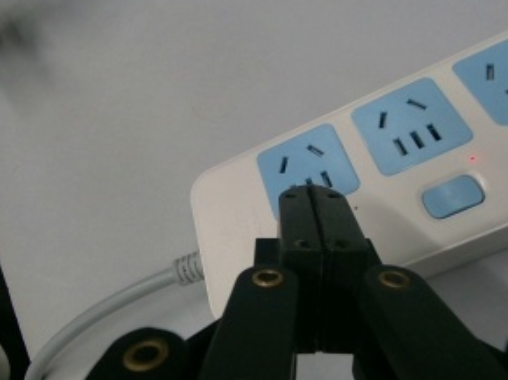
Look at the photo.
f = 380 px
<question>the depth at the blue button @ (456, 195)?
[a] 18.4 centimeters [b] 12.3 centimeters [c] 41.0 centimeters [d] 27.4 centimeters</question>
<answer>b</answer>
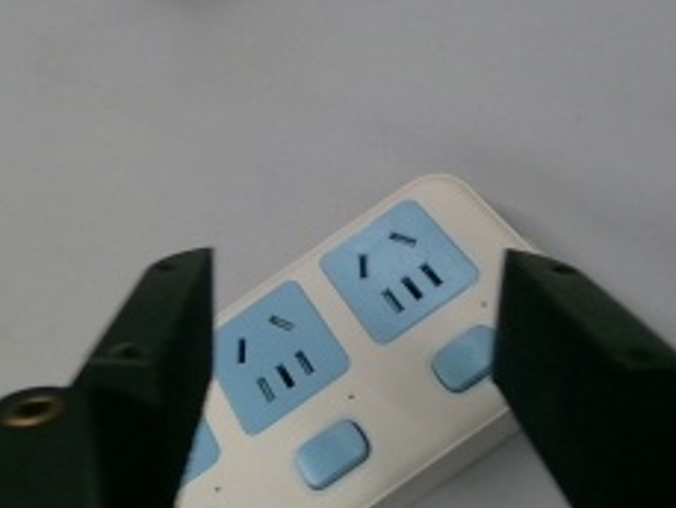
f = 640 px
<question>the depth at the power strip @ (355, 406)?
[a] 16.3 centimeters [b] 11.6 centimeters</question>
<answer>a</answer>
